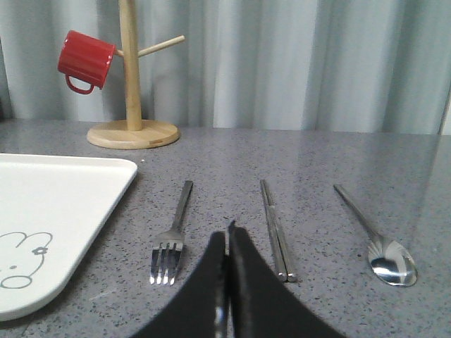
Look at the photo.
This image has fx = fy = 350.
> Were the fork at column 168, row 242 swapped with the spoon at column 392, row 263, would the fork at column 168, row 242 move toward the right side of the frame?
Yes.
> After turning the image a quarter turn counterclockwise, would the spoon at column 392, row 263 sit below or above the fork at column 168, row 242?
Above.
